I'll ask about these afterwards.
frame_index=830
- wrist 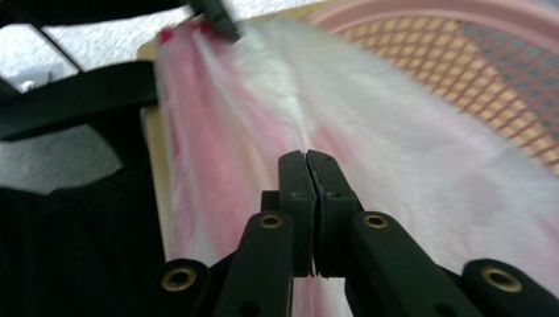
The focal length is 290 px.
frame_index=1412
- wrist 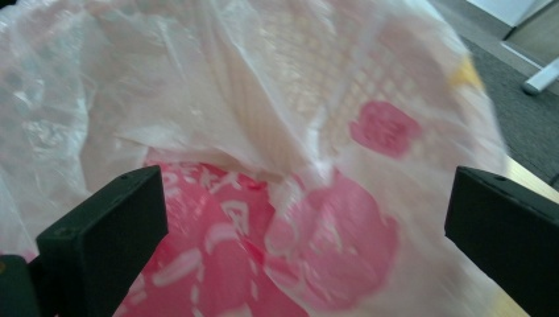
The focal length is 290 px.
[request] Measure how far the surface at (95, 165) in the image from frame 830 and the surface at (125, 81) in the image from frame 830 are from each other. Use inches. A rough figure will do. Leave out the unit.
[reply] 33
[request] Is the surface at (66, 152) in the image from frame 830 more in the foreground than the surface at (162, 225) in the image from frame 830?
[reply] No
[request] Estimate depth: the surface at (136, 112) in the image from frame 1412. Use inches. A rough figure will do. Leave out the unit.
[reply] 9
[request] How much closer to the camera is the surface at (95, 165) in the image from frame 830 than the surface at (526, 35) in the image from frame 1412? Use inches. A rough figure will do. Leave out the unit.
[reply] 11
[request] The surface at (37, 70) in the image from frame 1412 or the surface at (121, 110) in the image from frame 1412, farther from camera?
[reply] surface at (121, 110) in the image from frame 1412
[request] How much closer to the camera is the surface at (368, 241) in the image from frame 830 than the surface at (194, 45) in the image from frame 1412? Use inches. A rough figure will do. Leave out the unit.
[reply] 6
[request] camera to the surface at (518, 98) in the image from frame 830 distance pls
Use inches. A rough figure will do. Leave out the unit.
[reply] 9
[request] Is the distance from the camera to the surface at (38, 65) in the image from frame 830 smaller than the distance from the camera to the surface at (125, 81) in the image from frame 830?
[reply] No
